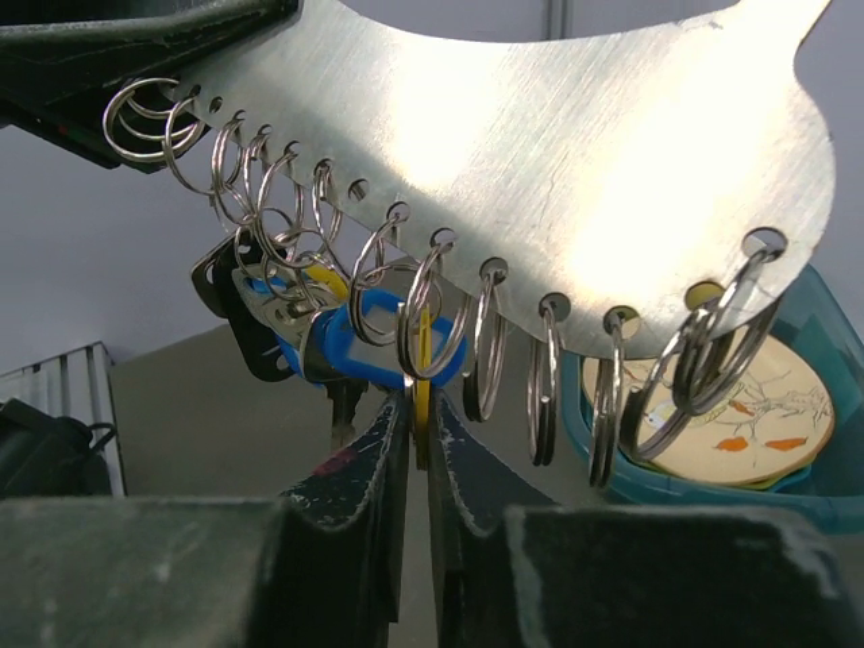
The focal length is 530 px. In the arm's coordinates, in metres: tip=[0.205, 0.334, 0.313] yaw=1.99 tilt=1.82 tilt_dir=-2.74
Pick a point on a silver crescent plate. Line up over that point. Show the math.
Silver crescent plate: pixel (613, 162)
Spot straight below the gripper: (418, 400)
Gap right in the picture ≈ 0.034 m
Gap up in the picture ≈ -0.035 m (measured parallel to the ground, though from here the point appears above the landing spot)
Picture right, in the arm's axes = (cos(yaw), sin(yaw)) = (cos(1.99), sin(1.99)) = (-0.407, 0.913)
Picture up, in the arm's axes = (-sin(yaw), cos(yaw)) = (-0.913, -0.407)
Move = gap right · picture right + gap up · picture up = 0.034 · (-0.407, 0.913) + (-0.035) · (-0.913, -0.407) = (0.018, 0.045) m
New position = tip + move = (0.205, 0.334) + (0.018, 0.045) = (0.223, 0.379) m
Length of the move = √(0.018² + 0.045²) = 0.048 m
Already lined up (within 0.02 m)? 0.048 ≥ 0.02, so no
